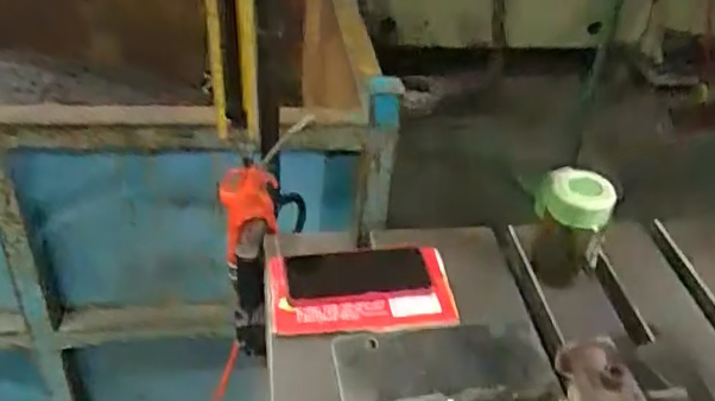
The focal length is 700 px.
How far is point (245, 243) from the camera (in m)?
0.827
